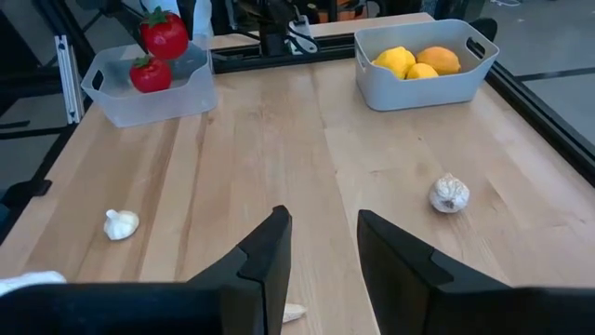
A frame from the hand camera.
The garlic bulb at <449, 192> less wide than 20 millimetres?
No

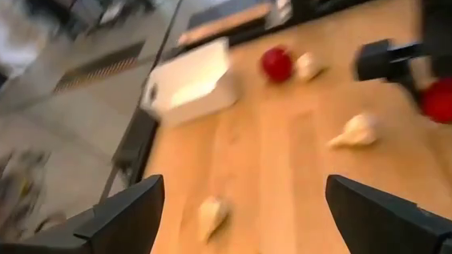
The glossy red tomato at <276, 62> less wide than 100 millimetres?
Yes

